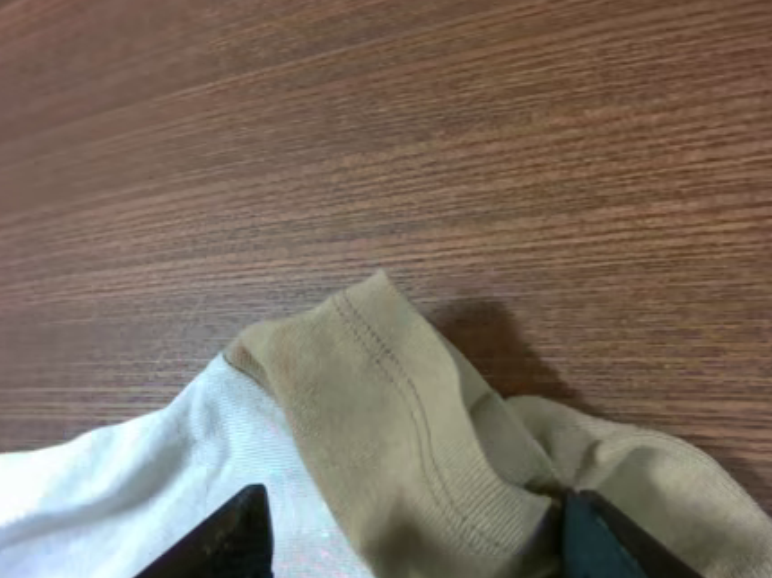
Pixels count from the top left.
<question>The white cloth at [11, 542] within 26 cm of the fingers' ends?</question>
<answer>Yes</answer>
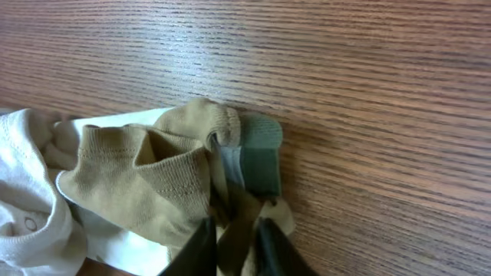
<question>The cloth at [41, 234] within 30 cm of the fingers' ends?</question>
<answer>Yes</answer>
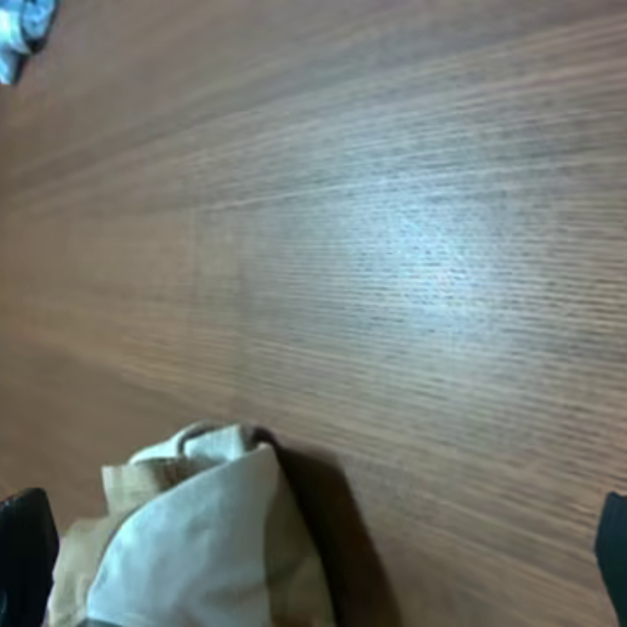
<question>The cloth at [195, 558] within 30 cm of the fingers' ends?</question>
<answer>Yes</answer>
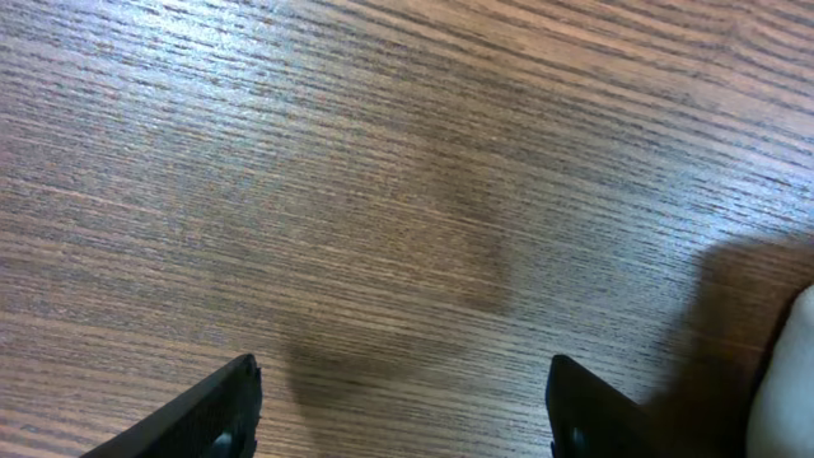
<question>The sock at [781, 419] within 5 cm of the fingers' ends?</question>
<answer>No</answer>
